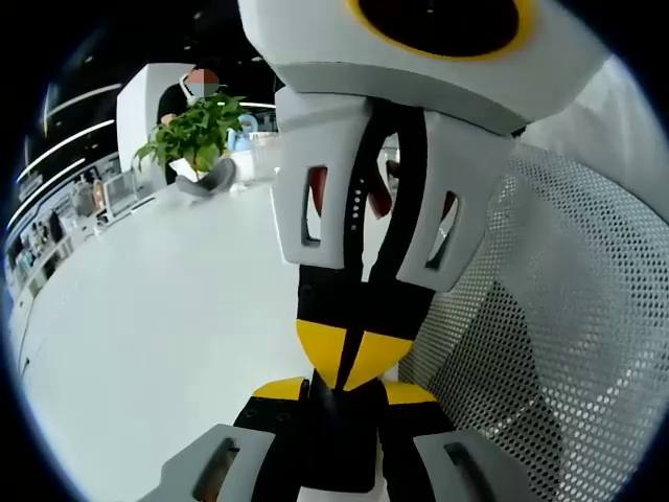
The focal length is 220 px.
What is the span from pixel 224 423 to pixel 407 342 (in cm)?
11.8

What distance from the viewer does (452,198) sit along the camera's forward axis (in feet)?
0.212

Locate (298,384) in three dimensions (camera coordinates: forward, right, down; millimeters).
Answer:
(91, -22, 52)

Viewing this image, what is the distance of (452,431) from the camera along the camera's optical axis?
0.053 m

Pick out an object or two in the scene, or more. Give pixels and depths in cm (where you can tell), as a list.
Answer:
- white table [157, 335]
- black slab [340, 434]: 8.0 cm
- potted green plant [197, 131]: 40.0 cm

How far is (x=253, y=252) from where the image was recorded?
0.819 ft

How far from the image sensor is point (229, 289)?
7.69 inches

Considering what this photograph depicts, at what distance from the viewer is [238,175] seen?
52.1 centimetres

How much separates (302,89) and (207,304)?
0.635ft

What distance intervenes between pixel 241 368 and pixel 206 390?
0.032 meters

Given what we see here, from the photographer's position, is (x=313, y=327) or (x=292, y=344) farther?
(x=292, y=344)

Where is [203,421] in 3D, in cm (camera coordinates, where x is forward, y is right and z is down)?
(9.2, -9.0, 9.5)

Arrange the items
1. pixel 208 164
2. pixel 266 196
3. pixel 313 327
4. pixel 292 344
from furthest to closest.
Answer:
1. pixel 208 164
2. pixel 266 196
3. pixel 292 344
4. pixel 313 327

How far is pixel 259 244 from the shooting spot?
0.869ft

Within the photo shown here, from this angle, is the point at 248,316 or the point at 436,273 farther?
the point at 248,316

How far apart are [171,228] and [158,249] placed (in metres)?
0.087

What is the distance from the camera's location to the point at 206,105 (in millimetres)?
396

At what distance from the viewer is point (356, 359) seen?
8.9cm
